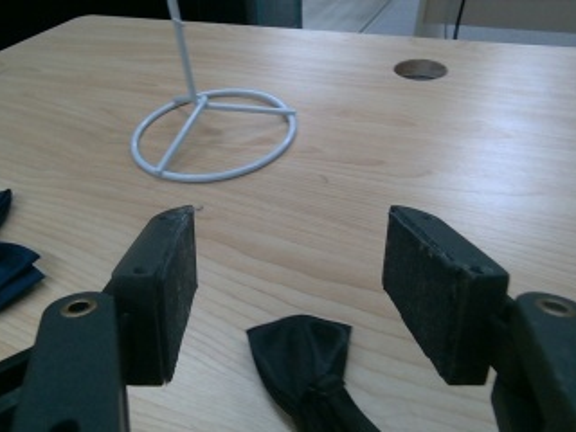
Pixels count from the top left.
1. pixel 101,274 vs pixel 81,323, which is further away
Pixel 101,274 sits farther back.
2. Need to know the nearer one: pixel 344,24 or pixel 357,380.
Pixel 357,380 is in front.
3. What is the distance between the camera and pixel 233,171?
About 276 millimeters from the camera.
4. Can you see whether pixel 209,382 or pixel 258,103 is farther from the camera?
My answer is pixel 258,103.
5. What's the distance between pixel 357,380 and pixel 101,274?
Estimated: 150 millimeters.
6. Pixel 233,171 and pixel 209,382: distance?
Approximately 148 millimeters.
